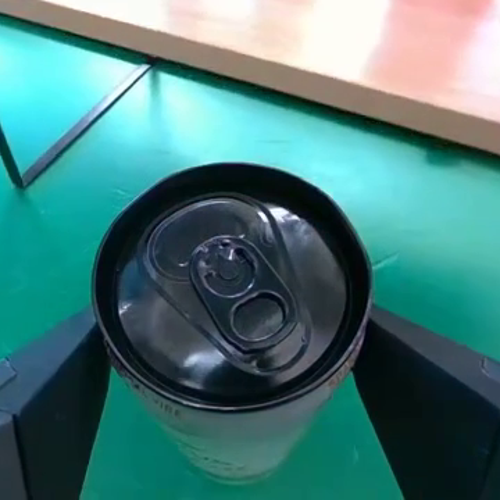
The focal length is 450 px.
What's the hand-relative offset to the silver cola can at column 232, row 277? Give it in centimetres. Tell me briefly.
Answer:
About 0.4 centimeters left, 2.0 centimeters up and 1.5 centimeters back.
